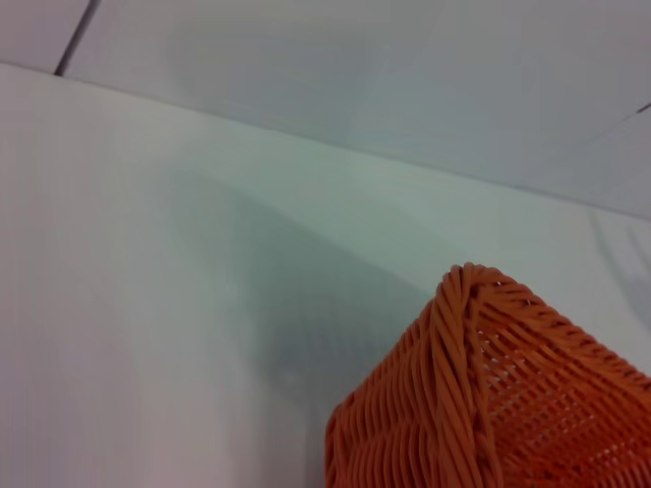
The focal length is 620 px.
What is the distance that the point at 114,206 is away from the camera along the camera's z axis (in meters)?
0.30

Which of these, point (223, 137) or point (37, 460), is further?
point (223, 137)

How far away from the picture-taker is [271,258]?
0.35 meters

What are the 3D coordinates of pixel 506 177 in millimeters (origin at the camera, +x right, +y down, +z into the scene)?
(167, -62, 554)

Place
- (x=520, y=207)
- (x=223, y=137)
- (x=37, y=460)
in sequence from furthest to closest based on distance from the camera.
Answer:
(x=520, y=207)
(x=223, y=137)
(x=37, y=460)

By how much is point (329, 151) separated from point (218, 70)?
0.11 meters

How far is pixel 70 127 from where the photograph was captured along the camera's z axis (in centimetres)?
31.2

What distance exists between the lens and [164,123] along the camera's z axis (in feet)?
1.16

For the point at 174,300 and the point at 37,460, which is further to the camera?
the point at 174,300

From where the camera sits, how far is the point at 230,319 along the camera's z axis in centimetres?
31.5

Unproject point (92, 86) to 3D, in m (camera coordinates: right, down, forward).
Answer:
(-0.121, -0.086, 0.334)

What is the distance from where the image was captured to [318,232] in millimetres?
389

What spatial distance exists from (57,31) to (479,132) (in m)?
0.30

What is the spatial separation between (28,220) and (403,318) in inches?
9.08

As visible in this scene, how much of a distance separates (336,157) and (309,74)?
80 millimetres

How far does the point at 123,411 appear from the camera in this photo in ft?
0.85

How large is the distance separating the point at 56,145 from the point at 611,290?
53.3cm

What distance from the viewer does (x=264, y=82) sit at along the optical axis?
0.37m

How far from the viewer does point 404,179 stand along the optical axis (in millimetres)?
477

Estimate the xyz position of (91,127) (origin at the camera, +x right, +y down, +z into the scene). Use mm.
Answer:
(-117, -61, 320)

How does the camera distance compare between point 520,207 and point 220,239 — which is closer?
point 220,239

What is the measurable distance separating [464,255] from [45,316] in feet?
1.05

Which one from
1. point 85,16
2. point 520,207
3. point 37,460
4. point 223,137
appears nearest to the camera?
point 37,460
